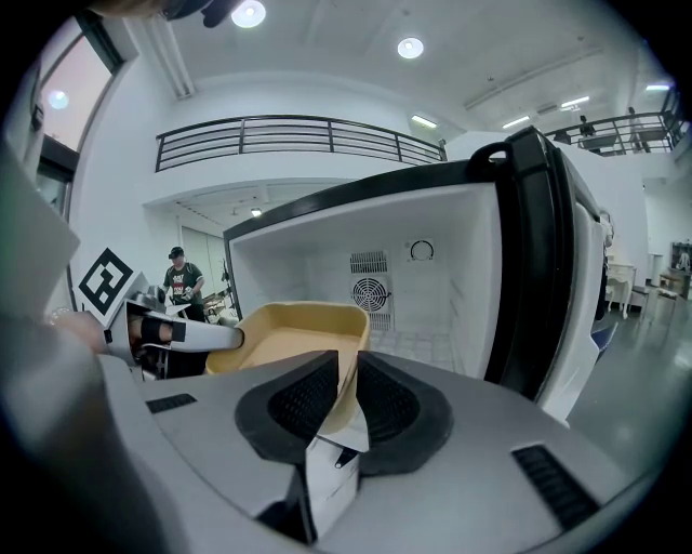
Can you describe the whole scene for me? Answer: A wide-angle view from a gripper shows a pale yellow tray in front of an open, white-lined compartment with a fan vent at the back. Around it is a bright, white-walled room with a dark-railed upper level and ceiling lights. A person in a dark cap and dark T-shirt stands in the background on the left.
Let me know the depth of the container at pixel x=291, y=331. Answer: 0.19 metres
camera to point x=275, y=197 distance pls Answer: 3.23 metres
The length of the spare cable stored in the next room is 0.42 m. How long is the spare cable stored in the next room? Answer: The spare cable is 0.42 m long.
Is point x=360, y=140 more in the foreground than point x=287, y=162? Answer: nope
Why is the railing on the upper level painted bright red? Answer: The railing isn't bright red; it is dark, close to black.
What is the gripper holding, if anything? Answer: The gripper is pinching the edge of a yellowish, shallow tray-like container.
